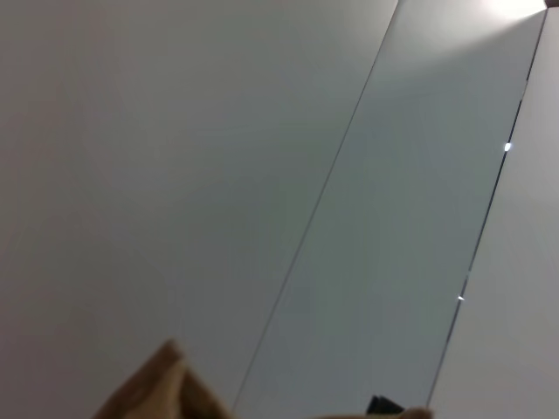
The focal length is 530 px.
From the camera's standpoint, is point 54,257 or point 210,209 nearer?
point 54,257

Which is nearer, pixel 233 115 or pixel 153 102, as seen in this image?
pixel 153 102

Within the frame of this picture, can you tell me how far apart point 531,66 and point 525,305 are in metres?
0.488

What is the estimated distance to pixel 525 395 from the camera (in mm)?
835

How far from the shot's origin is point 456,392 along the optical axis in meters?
0.897

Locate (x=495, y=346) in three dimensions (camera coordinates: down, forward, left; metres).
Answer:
(0.225, 0.894, -0.369)

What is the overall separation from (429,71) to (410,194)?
187mm

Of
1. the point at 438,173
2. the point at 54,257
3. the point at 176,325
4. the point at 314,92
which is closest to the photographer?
the point at 54,257

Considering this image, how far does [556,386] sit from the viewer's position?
2.676 feet

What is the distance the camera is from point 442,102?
0.846m

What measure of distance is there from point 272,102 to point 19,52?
26.4cm

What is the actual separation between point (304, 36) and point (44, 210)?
0.345 metres

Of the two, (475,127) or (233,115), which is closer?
(233,115)

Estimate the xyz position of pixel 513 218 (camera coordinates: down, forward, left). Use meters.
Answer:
(0.012, 0.978, -0.436)

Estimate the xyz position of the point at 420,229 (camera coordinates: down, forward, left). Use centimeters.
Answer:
(2.7, 84.4, -23.2)

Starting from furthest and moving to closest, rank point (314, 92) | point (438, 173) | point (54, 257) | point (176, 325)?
1. point (438, 173)
2. point (314, 92)
3. point (176, 325)
4. point (54, 257)

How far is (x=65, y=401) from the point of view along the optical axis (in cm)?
45.5

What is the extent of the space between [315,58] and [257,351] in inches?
13.63

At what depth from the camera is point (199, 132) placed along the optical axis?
518 mm

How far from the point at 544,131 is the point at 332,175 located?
567 mm

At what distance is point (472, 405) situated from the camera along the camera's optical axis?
87.4 centimetres

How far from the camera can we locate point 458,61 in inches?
34.14

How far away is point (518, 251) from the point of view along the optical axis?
3.101ft
